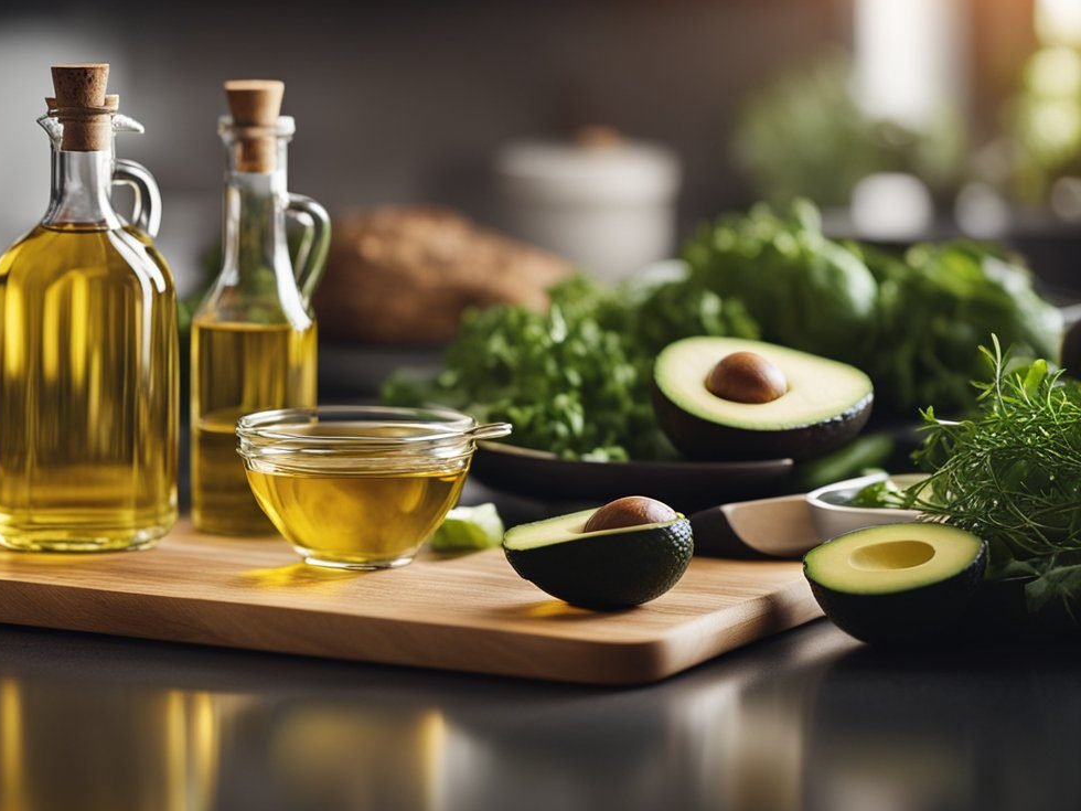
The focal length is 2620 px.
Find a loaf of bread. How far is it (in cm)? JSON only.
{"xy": [423, 274], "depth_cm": 209.1}
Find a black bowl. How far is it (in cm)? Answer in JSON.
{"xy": [627, 479], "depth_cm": 128.7}
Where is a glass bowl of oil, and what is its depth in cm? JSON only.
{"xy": [359, 478], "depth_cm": 118.9}
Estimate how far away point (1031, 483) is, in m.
1.154
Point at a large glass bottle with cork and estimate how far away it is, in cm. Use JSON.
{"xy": [83, 354], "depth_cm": 121.9}
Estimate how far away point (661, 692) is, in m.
1.081
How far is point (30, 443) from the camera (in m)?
1.224
